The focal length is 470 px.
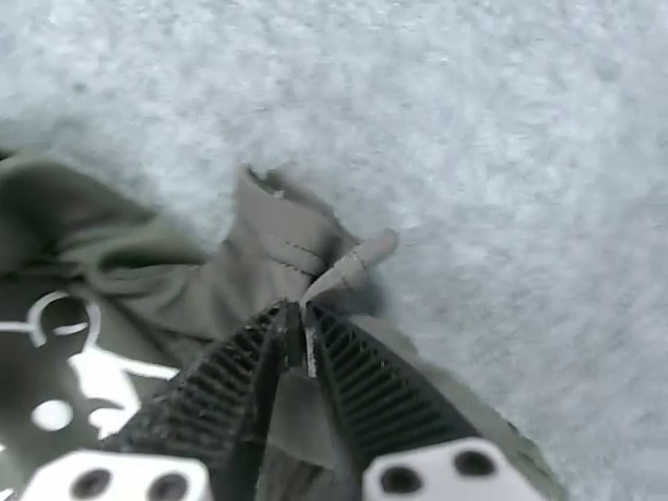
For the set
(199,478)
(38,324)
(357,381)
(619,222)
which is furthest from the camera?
(619,222)

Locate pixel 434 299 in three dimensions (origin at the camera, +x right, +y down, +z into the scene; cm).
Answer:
(4.1, 2.1, 18.2)

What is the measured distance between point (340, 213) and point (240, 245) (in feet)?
0.131

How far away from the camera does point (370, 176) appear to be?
0.579 feet

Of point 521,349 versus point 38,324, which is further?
point 521,349

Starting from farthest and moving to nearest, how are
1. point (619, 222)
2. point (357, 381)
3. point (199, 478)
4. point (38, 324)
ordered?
point (619, 222), point (38, 324), point (357, 381), point (199, 478)

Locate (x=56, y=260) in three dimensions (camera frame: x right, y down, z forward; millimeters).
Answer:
(-88, 5, 155)

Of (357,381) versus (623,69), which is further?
(623,69)

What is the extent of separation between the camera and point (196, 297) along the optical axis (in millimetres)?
158

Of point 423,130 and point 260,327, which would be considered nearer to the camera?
point 260,327

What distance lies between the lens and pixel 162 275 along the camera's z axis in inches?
6.25

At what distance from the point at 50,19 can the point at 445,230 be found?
6.42 inches

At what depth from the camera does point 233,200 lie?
0.178 metres

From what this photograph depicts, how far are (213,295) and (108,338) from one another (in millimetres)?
35

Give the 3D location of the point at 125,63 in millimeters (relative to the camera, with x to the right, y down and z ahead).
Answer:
(-73, -66, 173)

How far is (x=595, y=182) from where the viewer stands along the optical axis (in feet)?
0.572

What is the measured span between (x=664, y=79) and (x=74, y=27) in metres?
0.212

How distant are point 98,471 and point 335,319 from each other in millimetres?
61

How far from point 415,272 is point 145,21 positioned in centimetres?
13.4

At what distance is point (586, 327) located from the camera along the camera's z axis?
182mm

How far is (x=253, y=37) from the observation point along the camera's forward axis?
6.71 inches

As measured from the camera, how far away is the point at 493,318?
18.2 cm

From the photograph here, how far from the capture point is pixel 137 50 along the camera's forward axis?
0.564ft
